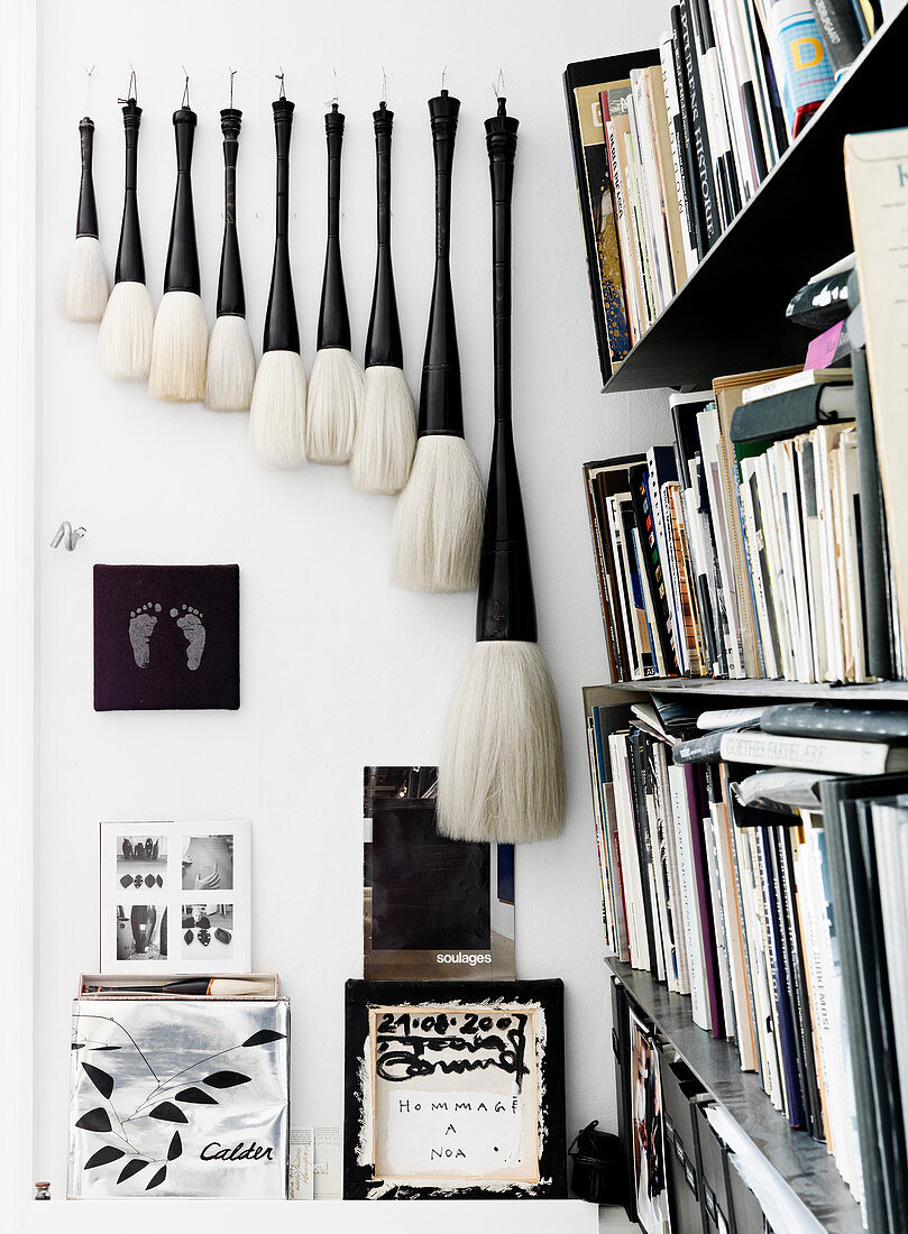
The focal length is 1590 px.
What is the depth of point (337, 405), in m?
2.225
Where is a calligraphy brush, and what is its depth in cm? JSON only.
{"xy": [505, 648], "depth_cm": 217.2}
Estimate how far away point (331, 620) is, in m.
2.278
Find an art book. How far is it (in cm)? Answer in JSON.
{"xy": [430, 887], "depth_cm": 223.2}
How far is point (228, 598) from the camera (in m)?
2.264
